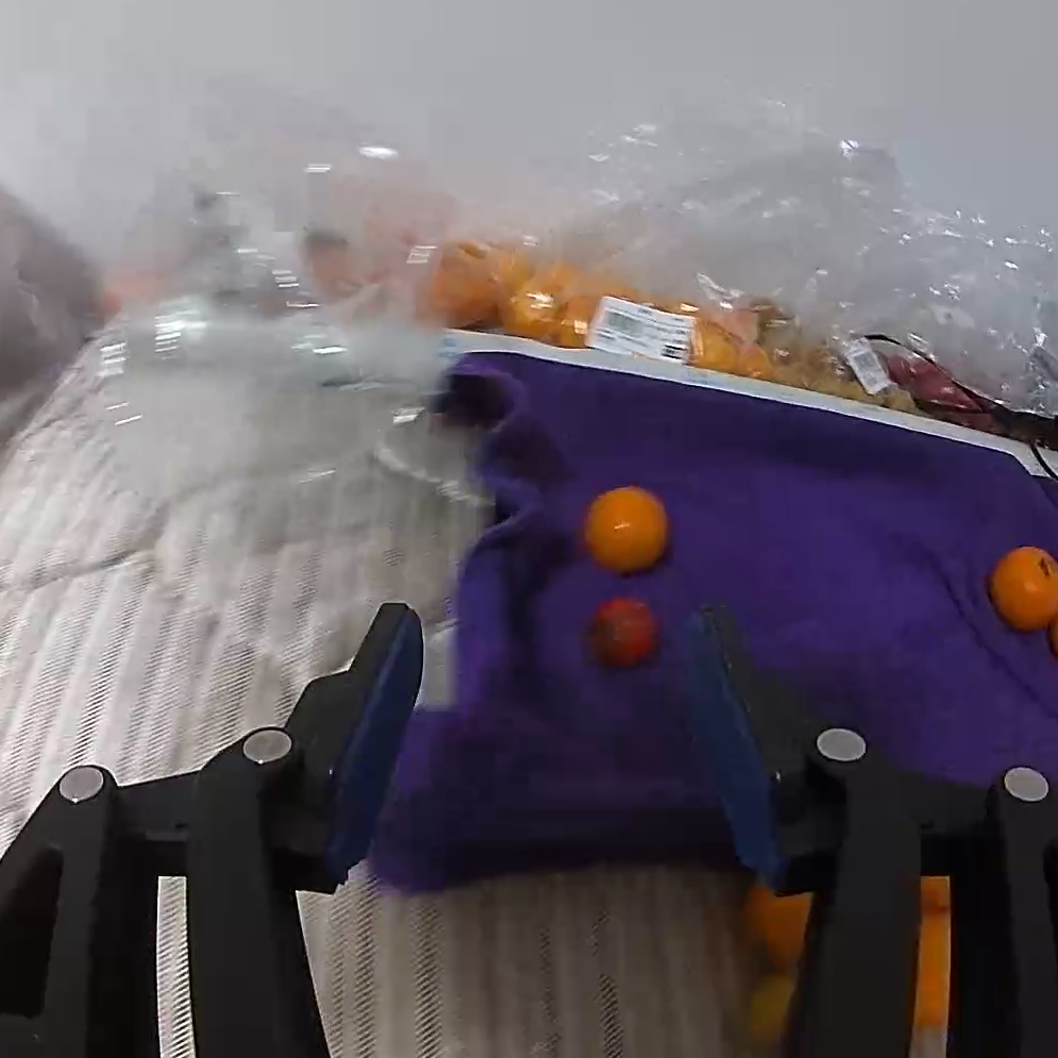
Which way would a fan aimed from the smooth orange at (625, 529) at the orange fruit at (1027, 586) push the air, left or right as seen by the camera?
right

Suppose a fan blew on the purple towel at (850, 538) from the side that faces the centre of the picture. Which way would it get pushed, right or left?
right

